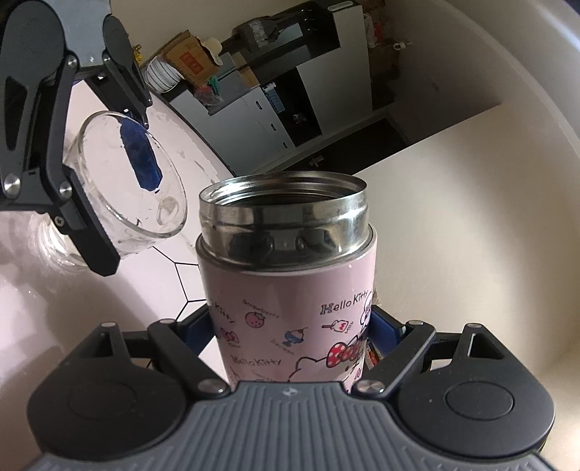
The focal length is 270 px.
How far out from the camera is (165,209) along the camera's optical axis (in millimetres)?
161

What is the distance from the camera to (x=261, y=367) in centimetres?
9.7

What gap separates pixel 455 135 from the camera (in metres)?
1.247

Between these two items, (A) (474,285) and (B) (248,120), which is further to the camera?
(B) (248,120)

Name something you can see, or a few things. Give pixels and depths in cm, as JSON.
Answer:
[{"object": "pink bottle", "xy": [290, 301], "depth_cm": 8.4}]

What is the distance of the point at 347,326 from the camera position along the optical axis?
0.095 m

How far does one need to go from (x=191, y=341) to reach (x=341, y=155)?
2.949 m

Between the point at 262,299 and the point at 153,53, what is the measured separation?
218.4 cm

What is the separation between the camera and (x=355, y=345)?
0.102m

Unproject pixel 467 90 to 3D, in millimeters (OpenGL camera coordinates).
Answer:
(1318, 1112, -1405)

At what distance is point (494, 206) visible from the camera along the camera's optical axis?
1.132 metres

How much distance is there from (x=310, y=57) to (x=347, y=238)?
7.390 feet

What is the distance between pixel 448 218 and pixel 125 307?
4.658 ft

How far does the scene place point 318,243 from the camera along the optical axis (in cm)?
8.1

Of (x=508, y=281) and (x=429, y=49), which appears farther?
(x=429, y=49)

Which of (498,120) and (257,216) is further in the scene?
(498,120)

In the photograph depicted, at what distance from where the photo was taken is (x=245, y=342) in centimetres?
9.5

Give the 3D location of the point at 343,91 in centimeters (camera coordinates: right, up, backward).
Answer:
(53.6, 145.2, -226.0)
